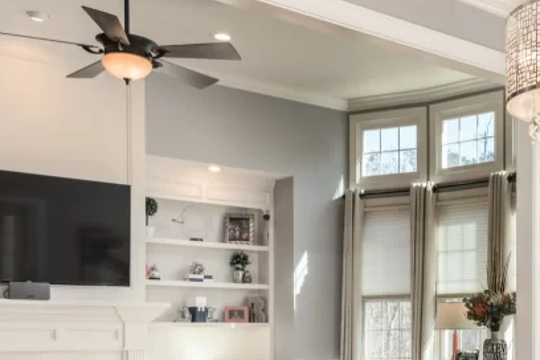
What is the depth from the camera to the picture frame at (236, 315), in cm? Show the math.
Edge pixels: (223, 314), (248, 314)
True span across the view ~ 25.9 cm
Apparent span = 248 - 223 = 25 px
Focal length ~ 810 px
Distance = focal length * true span / apparent span = 810 * 25.9 / 25 = 839.2 cm
